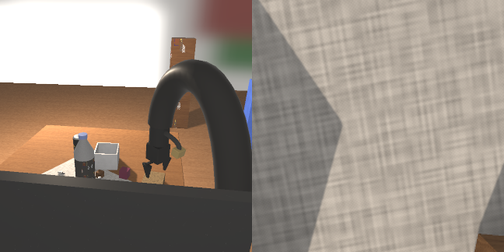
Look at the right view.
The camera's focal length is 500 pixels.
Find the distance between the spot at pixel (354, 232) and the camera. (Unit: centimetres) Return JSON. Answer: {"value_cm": 21.9}
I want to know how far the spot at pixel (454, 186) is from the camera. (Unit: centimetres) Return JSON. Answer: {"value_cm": 22.6}
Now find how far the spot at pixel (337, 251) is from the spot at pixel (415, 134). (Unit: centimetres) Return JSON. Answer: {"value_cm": 6.0}
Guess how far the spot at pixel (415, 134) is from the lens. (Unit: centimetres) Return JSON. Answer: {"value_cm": 21.6}
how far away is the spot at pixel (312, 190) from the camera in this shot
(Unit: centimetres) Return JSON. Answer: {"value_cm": 21.0}
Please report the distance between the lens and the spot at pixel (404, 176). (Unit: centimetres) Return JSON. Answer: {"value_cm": 21.9}
